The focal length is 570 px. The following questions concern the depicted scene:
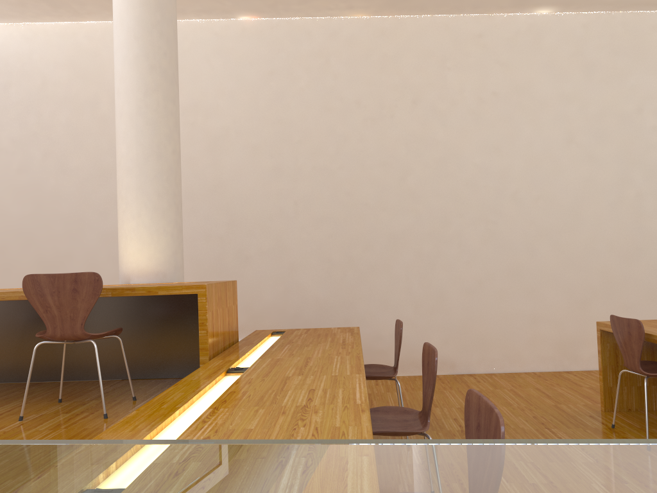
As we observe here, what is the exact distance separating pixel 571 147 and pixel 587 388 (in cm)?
223

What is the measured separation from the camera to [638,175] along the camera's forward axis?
5.33m

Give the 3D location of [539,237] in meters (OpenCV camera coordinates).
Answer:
(1.99, -0.09, 5.35)

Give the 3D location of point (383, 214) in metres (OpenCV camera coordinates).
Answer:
(0.53, -0.30, 5.41)

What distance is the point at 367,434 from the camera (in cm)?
148

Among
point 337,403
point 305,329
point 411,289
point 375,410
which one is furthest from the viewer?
point 411,289

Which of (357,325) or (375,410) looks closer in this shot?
(375,410)

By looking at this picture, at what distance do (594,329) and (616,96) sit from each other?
2.20 metres

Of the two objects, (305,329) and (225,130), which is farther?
(225,130)

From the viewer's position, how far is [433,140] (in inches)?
213

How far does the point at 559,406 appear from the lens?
4025mm

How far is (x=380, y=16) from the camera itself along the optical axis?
5.48 metres

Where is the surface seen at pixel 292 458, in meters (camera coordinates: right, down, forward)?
(-0.06, 0.33, 0.89)

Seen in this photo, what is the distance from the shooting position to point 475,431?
4.93 ft

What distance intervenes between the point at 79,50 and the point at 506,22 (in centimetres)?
416

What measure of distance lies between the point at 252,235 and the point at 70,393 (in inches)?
97.8

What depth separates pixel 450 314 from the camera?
5.35m

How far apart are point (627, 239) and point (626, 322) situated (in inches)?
94.3

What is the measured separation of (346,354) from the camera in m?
2.85

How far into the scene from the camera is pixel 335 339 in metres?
3.47

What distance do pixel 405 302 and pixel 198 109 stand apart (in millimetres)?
2728

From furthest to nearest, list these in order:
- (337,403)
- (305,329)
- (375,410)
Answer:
(305,329) > (375,410) > (337,403)

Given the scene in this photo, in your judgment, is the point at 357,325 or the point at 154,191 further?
the point at 357,325
